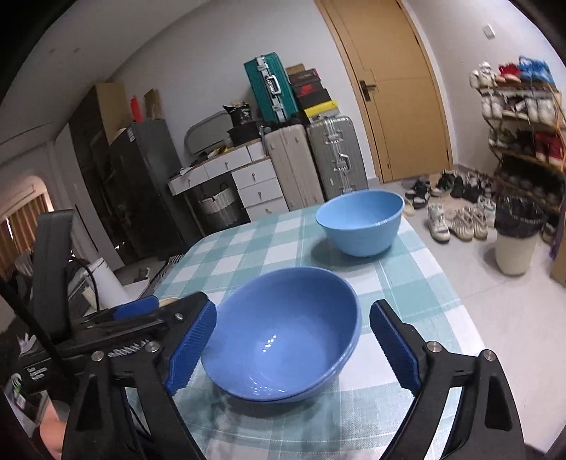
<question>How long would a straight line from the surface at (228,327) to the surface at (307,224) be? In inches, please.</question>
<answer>About 16.2 inches.</answer>
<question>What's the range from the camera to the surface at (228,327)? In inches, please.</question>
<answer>Estimated at 9.7 inches.</answer>
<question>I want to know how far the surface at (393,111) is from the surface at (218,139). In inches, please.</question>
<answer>Straight line: 68.6 inches.</answer>
